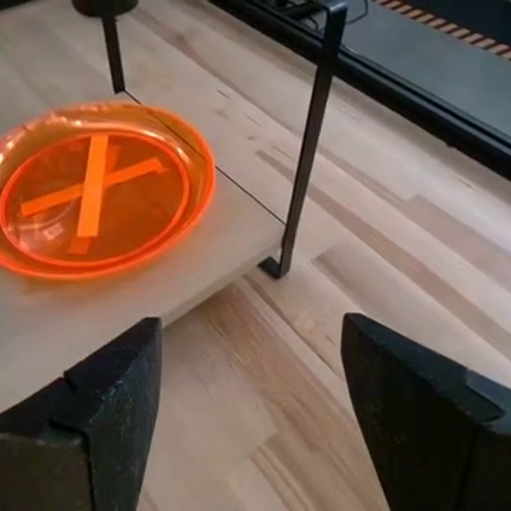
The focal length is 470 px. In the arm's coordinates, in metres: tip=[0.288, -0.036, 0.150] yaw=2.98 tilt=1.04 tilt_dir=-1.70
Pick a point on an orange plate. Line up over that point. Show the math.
Orange plate: pixel (88, 192)
Where the gripper would land: (248, 494)
Error right in the image: about -0.094 m
Error up in the image: about 0.168 m
Image right, in the arm's axes = (cos(yaw), sin(yaw)) = (cos(2.98), sin(2.98)) = (-0.987, 0.161)
Image up, in the arm's axes = (-sin(yaw), cos(yaw)) = (-0.161, -0.987)
Move = error right * image right + error up * image up = -0.094 * (-0.987, 0.161) + 0.168 * (-0.161, -0.987) = (0.066, -0.181) m
Goal = tip + move = (0.288, -0.036) + (0.066, -0.181) = (0.354, -0.217) m
Length of the move = sqrt(0.066^2 + (-0.181)^2) = 0.193 m
Lined up already (within 0.02 m)? 0.193 >= 0.02, so no
